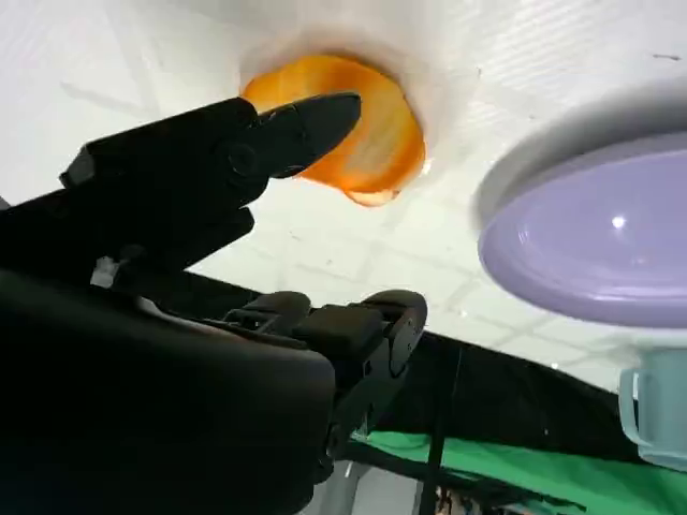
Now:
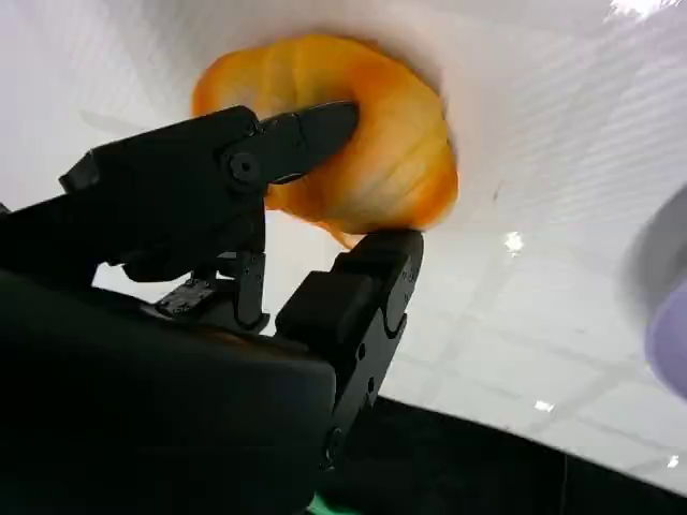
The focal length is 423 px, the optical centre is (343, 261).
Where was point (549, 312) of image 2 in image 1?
[430, 237]
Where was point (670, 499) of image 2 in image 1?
[533, 373]
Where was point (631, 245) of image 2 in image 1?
[472, 194]
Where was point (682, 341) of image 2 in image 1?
[500, 252]
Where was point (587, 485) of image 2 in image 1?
[477, 369]
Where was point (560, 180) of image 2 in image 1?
[429, 155]
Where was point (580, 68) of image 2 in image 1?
[433, 96]
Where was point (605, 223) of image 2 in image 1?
[457, 181]
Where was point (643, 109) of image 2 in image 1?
[468, 120]
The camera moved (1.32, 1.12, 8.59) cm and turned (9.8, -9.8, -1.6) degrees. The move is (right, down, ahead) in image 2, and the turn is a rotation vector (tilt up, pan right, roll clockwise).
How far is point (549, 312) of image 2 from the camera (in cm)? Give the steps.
In image 1: (430, 237)
Lens distortion: small
Without the rotation = (430, 237) rotated by (-9.8, 9.8, 1.6) degrees = (509, 314)
Disparity in x = 509 - 549 = -40 px
Pixels from centre = 509 - 343 = 166 px
Depth = (focal length * move right - pixels from centre * move ahead) / disparity = (423 * 1.32 - 166 * 8.59) / (-40) = (558.36 - 1425.94) / (-40) = -867.58 / (-40) = 21.7 cm
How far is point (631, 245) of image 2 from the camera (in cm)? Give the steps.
In image 1: (472, 194)
Lens distortion: small
Without the rotation = (472, 194) rotated by (-9.8, 9.8, 1.6) degrees = (555, 270)
Disparity in x = 555 - 631 = -76 px
Pixels from centre = 555 - 343 = 212 px
Depth = (focal length * move right - pixels from centre * move ahead) / disparity = (423 * 1.32 - 212 * 8.59) / (-76) = (558.36 - 1821.08) / (-76) = -1262.72 / (-76) = 16.6 cm
